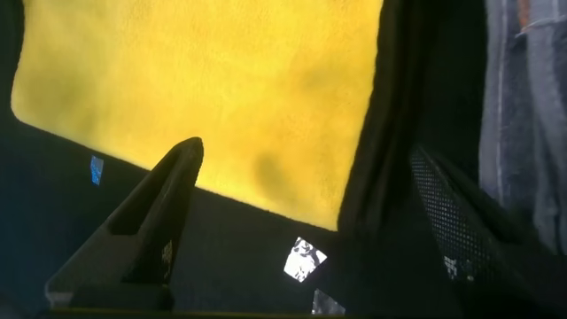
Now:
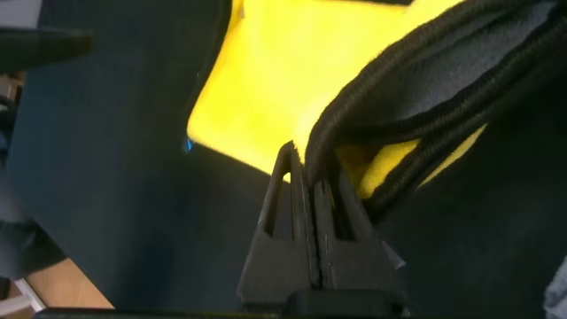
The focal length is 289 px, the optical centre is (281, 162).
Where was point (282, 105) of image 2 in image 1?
[161, 112]
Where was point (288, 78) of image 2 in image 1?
[157, 80]
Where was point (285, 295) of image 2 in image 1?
on the gripper
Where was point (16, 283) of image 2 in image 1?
out of view
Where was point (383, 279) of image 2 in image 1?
on the gripper
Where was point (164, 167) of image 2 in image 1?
[82, 206]
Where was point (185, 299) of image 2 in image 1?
out of view
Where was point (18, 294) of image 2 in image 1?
out of view
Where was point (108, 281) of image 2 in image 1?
out of view
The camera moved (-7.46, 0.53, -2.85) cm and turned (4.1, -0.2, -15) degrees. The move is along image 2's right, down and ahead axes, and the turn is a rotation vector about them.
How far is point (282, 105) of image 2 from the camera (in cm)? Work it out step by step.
Same point in image 1: (161, 112)
Lens distortion: small
Without the rotation = (161, 112) rotated by (-4.1, 0.2, 15) degrees = (178, 104)
Shift in x = 178 − 282 = -104 px
Pixels from centre = 178 − 281 = -103 px
Depth = (focal length × move right − pixels from centre × move ahead) ÷ shift = (289 × (-7.46) − (-103) × (-2.85)) ÷ (-104) = (-2155.94 − 293.55) ÷ (-104) = -2449.49 ÷ (-104) = 23.6 cm
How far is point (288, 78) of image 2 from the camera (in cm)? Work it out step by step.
Same point in image 1: (157, 80)
Lens distortion: small
Without the rotation = (157, 80) rotated by (-4.1, 0.2, 15) degrees = (183, 74)
Shift in x = 183 − 288 = -105 px
Pixels from centre = 183 − 281 = -98 px
Depth = (focal length × move right − pixels from centre × move ahead) ÷ shift = (289 × (-7.46) − (-98) × (-2.85)) ÷ (-105) = (-2155.94 − 279.3) ÷ (-105) = -2435.24 ÷ (-105) = 23.2 cm
